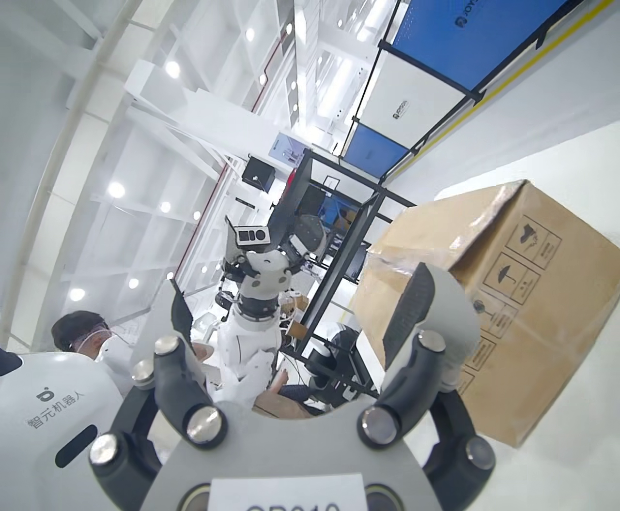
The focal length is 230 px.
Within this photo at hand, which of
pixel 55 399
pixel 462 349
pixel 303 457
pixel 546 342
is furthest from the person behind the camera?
pixel 55 399

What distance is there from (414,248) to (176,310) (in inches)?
12.94

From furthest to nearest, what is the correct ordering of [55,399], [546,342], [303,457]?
[55,399]
[546,342]
[303,457]

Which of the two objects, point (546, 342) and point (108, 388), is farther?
point (108, 388)

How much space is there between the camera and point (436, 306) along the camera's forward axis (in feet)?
0.255

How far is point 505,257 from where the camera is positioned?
8.32 inches

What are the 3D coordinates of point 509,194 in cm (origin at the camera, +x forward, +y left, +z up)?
(20.8, -19.7, 5.6)

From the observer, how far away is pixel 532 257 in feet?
0.693

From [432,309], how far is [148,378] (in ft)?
0.312

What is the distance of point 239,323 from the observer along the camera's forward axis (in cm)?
34.9

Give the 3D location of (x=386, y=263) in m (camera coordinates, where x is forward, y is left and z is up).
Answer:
(0.424, -0.153, -0.020)

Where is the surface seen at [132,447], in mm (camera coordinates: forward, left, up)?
(60, 46, -53)

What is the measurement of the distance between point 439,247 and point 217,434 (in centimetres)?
29.3

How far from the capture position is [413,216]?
1.336 ft

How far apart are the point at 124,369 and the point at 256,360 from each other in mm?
322

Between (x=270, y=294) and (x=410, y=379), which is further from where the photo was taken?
(x=270, y=294)

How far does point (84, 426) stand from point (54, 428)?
45 mm

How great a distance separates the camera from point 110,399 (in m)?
0.372

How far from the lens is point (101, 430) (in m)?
0.327

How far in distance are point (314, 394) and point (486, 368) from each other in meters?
1.575

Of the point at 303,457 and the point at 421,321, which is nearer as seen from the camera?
the point at 303,457

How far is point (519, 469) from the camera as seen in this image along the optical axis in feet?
0.693

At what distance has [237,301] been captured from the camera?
0.337 metres
